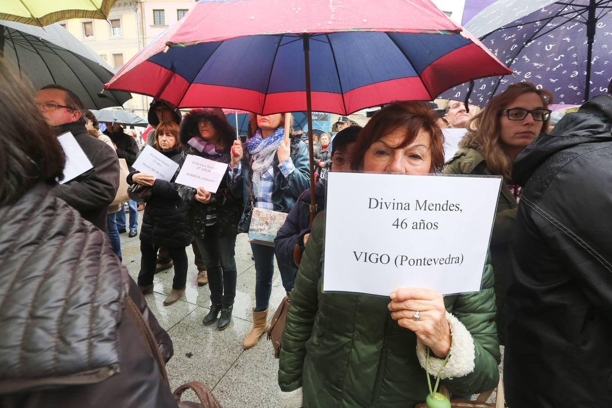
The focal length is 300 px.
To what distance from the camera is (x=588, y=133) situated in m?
1.06

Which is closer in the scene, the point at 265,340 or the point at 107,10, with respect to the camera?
the point at 107,10

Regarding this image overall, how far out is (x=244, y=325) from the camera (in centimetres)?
309

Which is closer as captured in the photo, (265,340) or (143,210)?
(265,340)

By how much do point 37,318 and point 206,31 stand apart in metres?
0.82

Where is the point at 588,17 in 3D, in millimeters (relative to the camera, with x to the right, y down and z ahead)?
(1906, -1257, 2037)

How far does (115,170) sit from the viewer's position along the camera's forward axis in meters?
2.43

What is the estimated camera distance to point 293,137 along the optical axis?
2.77 metres

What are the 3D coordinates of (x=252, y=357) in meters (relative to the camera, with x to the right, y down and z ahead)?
(-0.48, 1.36, 2.67)

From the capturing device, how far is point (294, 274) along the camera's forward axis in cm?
272

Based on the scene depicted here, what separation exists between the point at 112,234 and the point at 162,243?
161 centimetres

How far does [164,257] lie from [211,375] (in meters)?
2.37

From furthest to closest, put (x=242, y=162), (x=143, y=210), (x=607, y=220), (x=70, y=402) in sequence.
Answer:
(x=143, y=210), (x=242, y=162), (x=607, y=220), (x=70, y=402)

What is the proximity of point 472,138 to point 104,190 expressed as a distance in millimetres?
2696

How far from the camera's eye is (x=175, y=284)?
139 inches

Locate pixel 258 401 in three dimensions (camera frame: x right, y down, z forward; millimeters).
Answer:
(-353, 1472, 2248)

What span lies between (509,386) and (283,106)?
2037mm

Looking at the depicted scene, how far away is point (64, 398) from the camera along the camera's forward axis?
21.0 inches

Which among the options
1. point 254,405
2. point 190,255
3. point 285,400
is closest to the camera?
point 285,400

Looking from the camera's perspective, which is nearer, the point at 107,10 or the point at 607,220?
the point at 607,220

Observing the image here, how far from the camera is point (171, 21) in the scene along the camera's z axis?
94.3 feet

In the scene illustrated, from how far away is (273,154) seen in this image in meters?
2.50

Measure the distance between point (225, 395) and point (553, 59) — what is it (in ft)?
11.7
